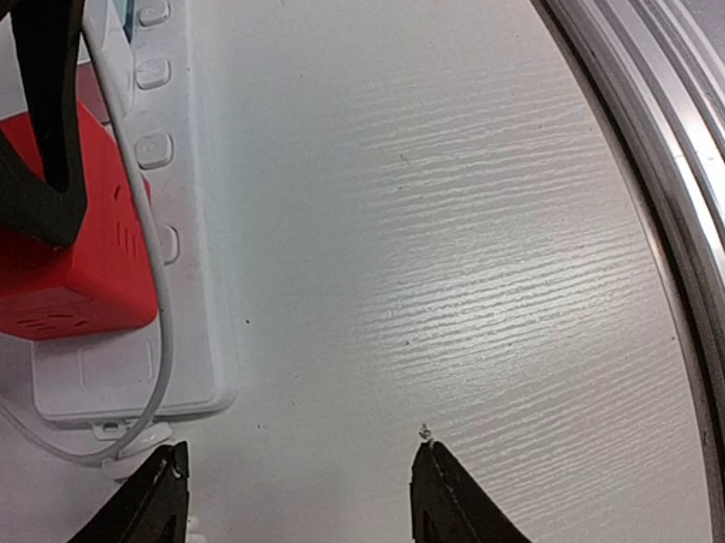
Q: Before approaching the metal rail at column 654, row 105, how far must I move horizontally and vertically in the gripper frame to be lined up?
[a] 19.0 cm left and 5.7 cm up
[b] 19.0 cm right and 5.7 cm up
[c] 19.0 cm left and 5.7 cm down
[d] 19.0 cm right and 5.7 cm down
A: b
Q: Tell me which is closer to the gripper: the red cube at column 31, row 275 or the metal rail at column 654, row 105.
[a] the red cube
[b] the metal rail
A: a
